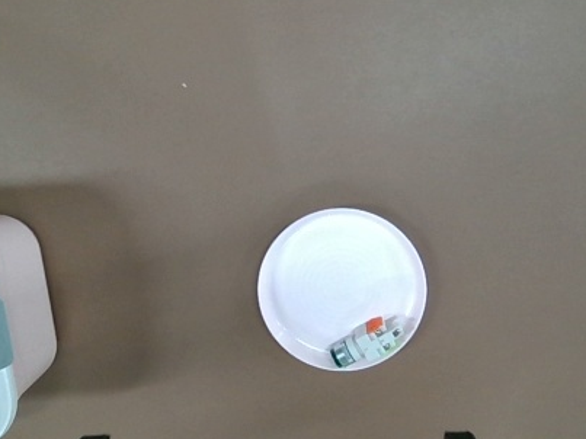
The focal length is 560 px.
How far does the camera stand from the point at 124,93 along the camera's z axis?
2.058ft

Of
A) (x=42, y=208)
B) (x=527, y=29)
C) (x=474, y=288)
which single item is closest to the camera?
(x=527, y=29)

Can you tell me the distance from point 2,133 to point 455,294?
542mm

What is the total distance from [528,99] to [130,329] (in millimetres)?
515

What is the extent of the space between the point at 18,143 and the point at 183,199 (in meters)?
0.200

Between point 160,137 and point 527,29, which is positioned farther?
point 160,137

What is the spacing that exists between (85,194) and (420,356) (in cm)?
42.6

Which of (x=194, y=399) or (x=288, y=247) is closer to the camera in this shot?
(x=288, y=247)

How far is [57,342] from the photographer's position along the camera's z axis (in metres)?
0.680

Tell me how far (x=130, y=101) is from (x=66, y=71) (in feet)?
0.255

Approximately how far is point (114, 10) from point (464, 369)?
55.4 centimetres

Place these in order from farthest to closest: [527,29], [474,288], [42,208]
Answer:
[42,208], [474,288], [527,29]

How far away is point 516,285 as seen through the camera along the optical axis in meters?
0.610

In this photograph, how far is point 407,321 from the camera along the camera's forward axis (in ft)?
2.015

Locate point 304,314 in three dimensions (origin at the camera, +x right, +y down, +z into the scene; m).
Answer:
(0.013, 0.108, 0.635)

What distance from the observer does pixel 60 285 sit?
2.196 ft

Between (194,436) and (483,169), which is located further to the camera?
(194,436)

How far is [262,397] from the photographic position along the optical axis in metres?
0.662

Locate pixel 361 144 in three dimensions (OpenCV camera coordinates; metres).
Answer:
(0.074, -0.080, 0.607)

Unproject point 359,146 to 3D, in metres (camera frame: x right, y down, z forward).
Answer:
(0.072, -0.078, 0.607)

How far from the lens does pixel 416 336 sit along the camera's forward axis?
631 millimetres

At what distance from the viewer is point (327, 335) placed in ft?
2.081

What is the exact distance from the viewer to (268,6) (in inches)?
23.50
